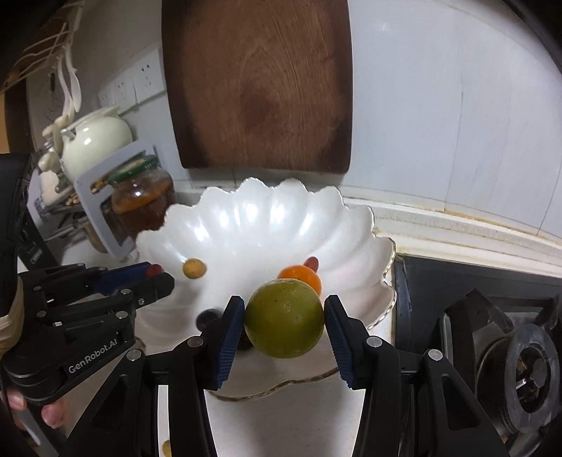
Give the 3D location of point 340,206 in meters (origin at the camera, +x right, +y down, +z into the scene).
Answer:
(0.072, -0.044, 0.264)

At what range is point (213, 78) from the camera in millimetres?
214

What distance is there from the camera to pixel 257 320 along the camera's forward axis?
0.10 m

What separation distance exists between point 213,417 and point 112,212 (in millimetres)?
319

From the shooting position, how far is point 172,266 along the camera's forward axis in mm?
250

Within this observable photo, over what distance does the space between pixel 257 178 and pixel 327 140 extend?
0.14 m

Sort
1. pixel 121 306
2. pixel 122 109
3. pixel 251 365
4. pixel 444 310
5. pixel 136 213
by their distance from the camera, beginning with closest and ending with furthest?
pixel 121 306 → pixel 251 365 → pixel 444 310 → pixel 136 213 → pixel 122 109

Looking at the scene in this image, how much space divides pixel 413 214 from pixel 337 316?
0.826ft

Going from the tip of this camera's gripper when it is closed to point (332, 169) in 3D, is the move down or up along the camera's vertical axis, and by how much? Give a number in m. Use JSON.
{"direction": "up", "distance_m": 0.124}

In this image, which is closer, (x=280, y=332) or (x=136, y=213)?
(x=280, y=332)

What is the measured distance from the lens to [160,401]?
0.14 meters

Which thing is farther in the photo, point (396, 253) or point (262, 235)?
point (262, 235)

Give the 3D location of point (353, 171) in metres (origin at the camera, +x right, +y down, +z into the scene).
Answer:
(0.097, -0.097, 0.277)

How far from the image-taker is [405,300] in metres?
0.21

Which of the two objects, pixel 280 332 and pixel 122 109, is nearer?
pixel 280 332

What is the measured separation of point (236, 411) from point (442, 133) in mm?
376

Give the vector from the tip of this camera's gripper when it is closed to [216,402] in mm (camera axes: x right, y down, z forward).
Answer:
(-61, 106, 17)

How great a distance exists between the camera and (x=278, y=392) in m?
0.15

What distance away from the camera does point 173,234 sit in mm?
264

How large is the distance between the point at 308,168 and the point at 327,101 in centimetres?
8.9

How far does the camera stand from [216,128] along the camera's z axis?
26.2 cm

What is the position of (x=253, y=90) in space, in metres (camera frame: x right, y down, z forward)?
(-0.036, -0.183, 0.215)

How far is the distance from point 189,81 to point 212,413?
15.42 inches

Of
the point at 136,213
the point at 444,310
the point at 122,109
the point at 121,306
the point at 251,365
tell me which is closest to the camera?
the point at 121,306

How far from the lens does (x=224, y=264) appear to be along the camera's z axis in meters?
0.27

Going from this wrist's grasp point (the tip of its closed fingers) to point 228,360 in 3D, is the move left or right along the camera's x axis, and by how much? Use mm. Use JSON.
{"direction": "left", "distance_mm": 23}

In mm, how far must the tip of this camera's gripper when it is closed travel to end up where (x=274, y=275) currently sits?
122
